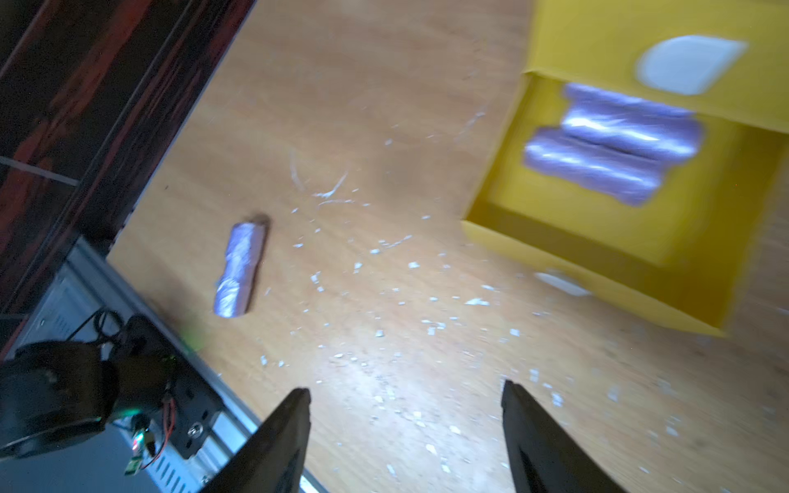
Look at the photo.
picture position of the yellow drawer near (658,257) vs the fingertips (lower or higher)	higher
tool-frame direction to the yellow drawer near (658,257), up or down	down
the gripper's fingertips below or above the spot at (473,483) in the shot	above
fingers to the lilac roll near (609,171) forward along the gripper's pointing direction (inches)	7.0
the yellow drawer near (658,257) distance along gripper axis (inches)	6.1
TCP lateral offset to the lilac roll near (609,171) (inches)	right 7.0
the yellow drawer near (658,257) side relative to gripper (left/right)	right
